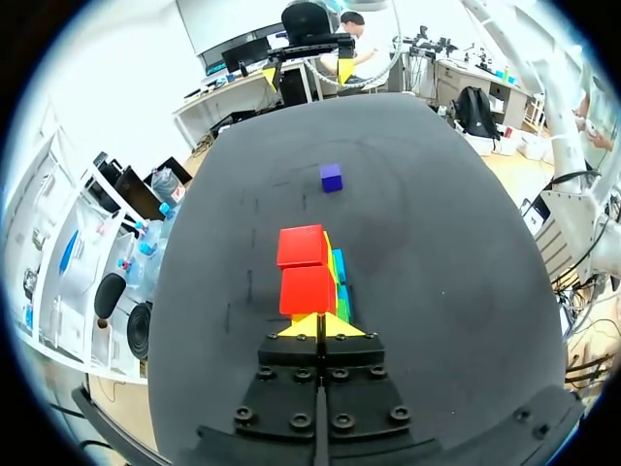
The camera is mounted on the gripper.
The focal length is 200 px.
### Compute the depth of the point at (x=214, y=100) in camera coordinates.
2304 millimetres

### From where the camera stands, is the point at (x=394, y=147) or the point at (x=269, y=107) closer?
The point at (x=394, y=147)

### How far does the camera sit from the point at (x=149, y=300)?
839 millimetres

### what's the real distance the point at (x=214, y=100) to the point at (x=269, y=107)
904 millimetres

### Who's closer to the camera, the point at (x=314, y=353) or the point at (x=272, y=156)?
The point at (x=314, y=353)

